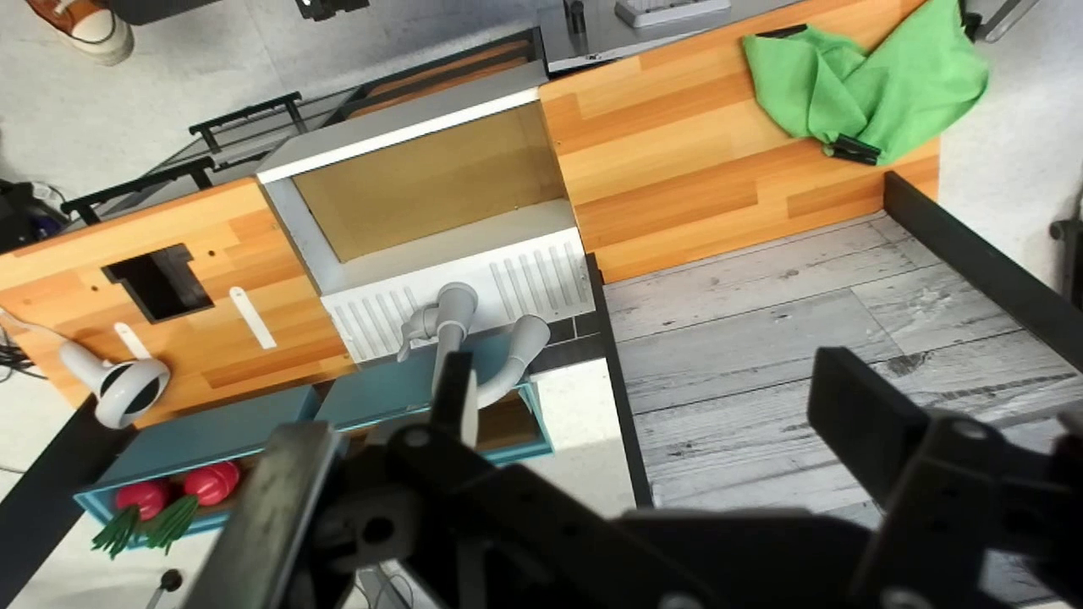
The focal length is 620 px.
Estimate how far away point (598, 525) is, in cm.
8.5
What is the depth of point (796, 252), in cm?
71.5
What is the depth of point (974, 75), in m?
0.634
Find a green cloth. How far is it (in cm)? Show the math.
Pixel: (897, 89)
Edges: (764, 110), (988, 66)
Size in pixels = √((988 − 764)² + (110 − 66)²) = 228 px
Real size ≈ 22.5 cm
Depth = focal length × real size / size in pixels = 620 × 22.5 / 228 = 61.2 cm
